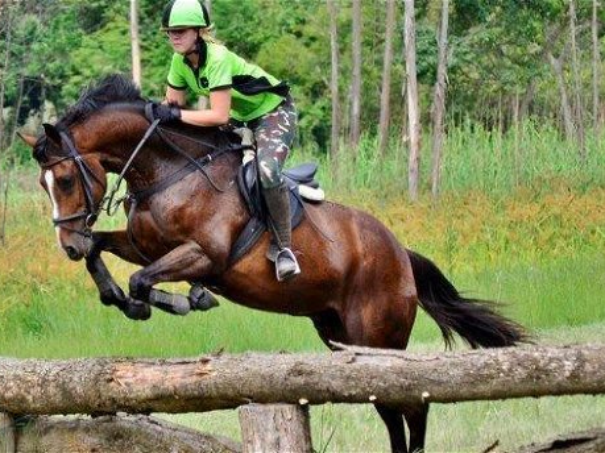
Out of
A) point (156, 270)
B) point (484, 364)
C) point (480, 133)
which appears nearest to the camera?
point (484, 364)

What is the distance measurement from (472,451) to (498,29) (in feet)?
112

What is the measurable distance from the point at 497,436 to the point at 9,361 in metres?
4.67

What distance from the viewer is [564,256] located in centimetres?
3107

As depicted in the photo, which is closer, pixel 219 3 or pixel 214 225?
pixel 214 225

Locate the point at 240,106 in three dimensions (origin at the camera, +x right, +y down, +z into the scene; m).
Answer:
(-0.36, -0.70, 16.59)

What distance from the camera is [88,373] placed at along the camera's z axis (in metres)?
12.8

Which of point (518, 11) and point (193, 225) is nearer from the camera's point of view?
point (193, 225)

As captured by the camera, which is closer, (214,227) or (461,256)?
(214,227)

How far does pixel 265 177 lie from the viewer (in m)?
16.0

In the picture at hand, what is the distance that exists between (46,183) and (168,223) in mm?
721

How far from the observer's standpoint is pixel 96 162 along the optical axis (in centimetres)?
1583

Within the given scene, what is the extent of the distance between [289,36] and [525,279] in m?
30.8

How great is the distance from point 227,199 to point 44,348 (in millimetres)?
8870

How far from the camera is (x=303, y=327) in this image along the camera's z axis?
26.1 m

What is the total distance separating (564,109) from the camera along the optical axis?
1651 inches

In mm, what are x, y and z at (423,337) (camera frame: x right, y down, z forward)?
(1090, 1001, 25663)

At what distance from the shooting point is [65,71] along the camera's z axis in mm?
61727

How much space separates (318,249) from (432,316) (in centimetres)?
162

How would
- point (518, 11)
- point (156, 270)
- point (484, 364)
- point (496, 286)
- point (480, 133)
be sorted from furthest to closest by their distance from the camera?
point (518, 11) > point (480, 133) > point (496, 286) > point (156, 270) > point (484, 364)

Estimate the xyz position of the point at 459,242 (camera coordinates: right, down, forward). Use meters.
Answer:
(1.75, 0.18, 31.85)

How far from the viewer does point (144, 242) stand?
15844 mm

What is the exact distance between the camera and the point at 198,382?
12.2m
